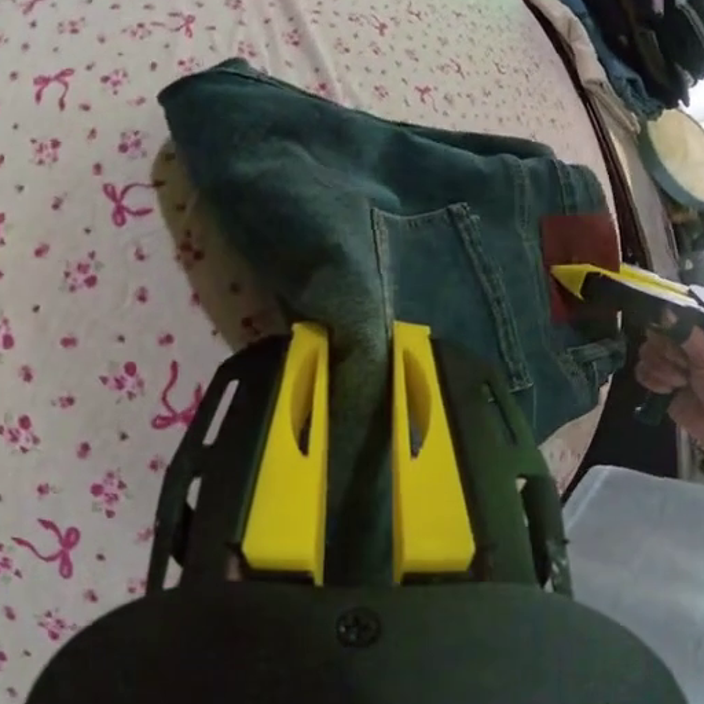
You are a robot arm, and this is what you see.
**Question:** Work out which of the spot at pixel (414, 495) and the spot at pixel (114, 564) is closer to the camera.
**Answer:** the spot at pixel (414, 495)

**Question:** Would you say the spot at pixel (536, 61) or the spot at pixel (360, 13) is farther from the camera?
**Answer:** the spot at pixel (536, 61)

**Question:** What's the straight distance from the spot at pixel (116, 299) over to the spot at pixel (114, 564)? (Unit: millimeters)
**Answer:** 148 mm

